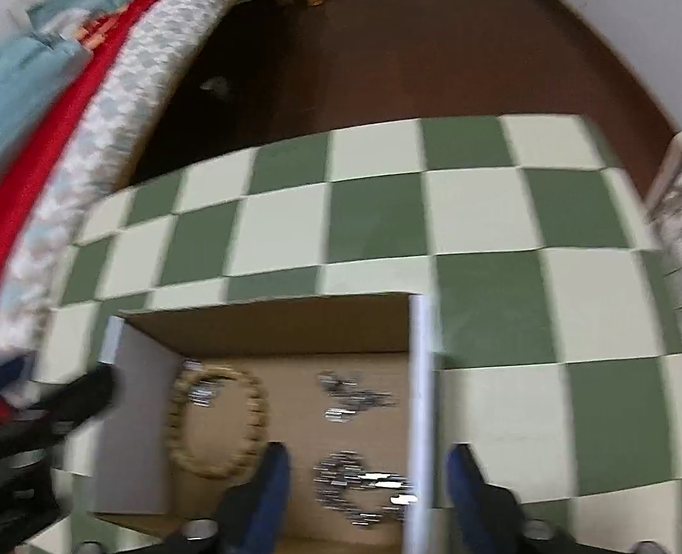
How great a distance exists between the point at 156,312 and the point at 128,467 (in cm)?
9.1

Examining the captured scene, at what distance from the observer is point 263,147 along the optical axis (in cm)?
34.7

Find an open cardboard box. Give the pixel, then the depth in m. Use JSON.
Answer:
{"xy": [267, 315], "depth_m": 0.193}

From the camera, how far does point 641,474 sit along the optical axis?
151 millimetres

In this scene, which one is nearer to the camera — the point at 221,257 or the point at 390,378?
the point at 390,378

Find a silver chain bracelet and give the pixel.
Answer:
[363,486]

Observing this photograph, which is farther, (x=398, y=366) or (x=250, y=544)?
(x=398, y=366)

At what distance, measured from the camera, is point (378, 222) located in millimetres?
272

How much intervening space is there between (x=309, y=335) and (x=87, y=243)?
30.4 cm

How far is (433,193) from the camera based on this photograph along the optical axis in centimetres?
27.4

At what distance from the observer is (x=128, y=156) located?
52.4cm

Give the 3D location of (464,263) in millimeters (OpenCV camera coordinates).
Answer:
(76, -10, 241)

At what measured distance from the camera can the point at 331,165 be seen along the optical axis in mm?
312

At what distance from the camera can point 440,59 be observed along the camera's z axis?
1.088 m

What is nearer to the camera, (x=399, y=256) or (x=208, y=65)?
(x=399, y=256)

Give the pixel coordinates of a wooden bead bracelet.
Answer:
(258, 422)

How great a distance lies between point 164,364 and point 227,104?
119.8cm

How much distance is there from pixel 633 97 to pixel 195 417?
4.254 ft

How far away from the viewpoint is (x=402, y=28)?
124.8 cm

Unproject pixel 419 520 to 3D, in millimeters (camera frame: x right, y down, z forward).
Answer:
(27, 85, 119)
